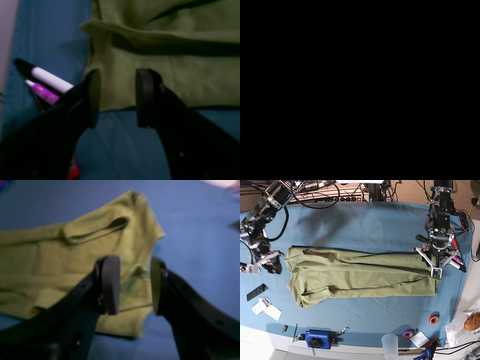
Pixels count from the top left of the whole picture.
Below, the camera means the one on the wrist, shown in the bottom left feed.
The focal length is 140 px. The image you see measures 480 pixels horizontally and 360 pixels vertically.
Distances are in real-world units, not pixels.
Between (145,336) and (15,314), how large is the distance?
230mm

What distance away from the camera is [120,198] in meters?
0.280

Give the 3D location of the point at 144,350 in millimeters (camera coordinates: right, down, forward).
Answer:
(36, 117, 196)

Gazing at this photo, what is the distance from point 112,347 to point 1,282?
249 millimetres

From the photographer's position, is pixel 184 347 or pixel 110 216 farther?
pixel 110 216

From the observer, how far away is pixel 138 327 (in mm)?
194

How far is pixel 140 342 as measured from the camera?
7.90 inches

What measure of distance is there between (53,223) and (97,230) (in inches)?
4.41

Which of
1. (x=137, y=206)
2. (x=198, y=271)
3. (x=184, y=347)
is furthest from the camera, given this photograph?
(x=137, y=206)

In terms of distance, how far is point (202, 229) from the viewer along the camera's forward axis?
234 millimetres

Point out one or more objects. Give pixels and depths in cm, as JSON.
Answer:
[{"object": "t-shirt", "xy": [49, 262], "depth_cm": 28.8}]

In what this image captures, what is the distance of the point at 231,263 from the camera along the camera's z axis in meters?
0.201

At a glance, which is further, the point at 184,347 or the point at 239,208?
the point at 239,208

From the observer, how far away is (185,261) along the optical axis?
22.3cm

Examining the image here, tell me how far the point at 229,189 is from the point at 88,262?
1.007 ft

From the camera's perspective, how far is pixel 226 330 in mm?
45

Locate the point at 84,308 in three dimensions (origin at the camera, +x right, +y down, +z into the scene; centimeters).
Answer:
(-1.9, 2.0, 7.4)

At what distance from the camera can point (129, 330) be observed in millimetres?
198
